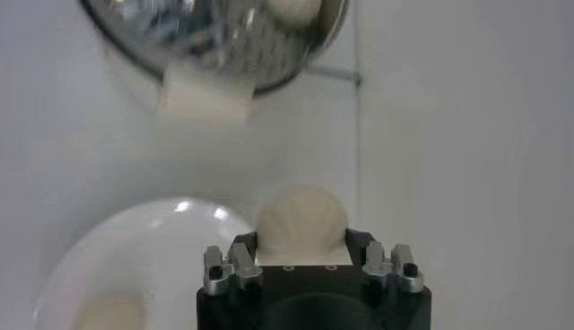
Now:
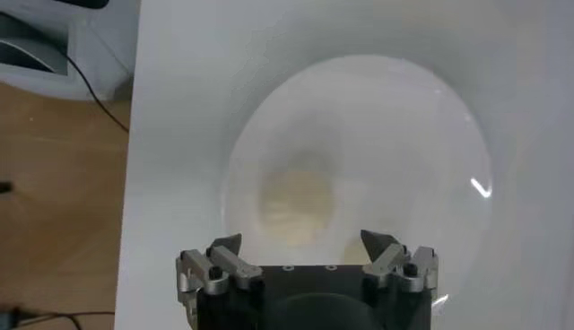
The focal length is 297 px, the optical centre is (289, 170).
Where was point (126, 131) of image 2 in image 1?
out of view
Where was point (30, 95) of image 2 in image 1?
out of view
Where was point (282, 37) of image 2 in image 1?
[92, 192]
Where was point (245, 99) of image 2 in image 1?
[59, 245]
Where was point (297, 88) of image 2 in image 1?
[103, 232]
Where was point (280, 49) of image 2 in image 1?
[90, 202]
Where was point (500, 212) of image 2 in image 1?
hidden
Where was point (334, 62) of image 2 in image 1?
[134, 208]
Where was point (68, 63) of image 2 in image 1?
out of view
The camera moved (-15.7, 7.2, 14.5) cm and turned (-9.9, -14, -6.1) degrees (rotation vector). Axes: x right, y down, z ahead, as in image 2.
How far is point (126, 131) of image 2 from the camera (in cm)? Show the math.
Same point in image 1: out of view, so can't triangulate
Depth ~ 98.1 cm
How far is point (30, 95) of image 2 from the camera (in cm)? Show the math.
Same point in image 1: out of view, so can't triangulate
Depth ~ 91.7 cm
